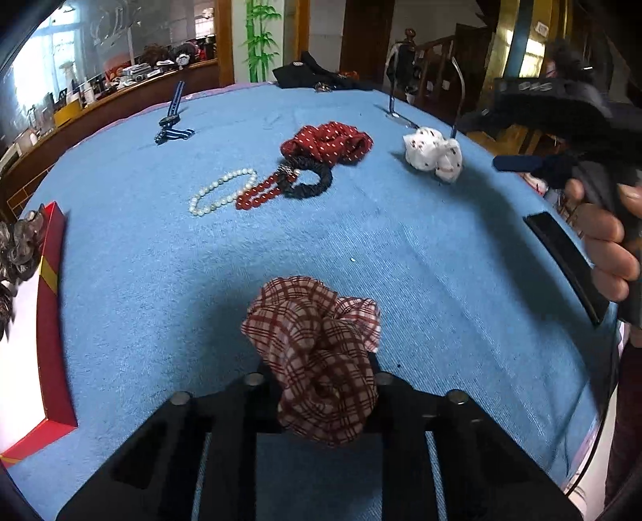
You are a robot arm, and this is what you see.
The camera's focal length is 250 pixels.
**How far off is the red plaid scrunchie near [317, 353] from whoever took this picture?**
Estimated at 3.0 in.

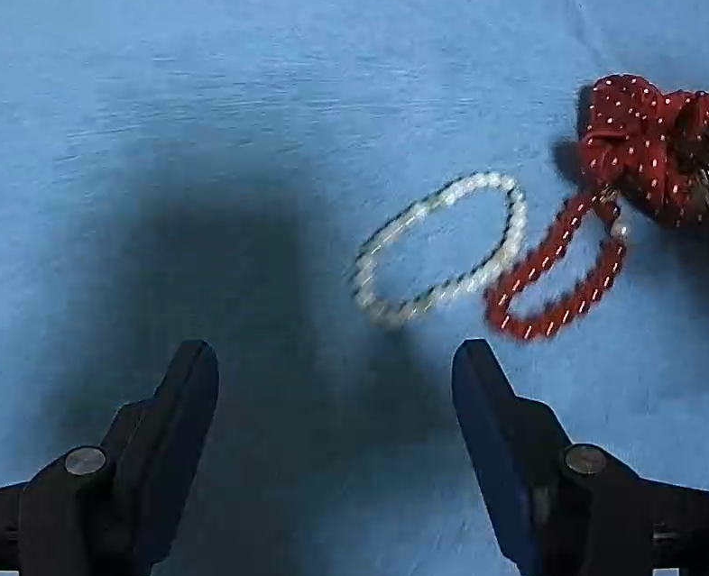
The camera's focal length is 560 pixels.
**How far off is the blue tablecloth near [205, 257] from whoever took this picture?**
Estimated at 6.7 in.

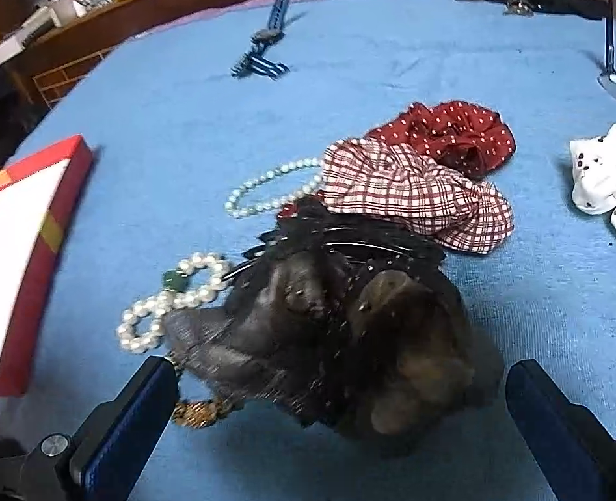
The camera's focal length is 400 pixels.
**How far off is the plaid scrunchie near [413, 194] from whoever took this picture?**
Estimated at 6.6 in.

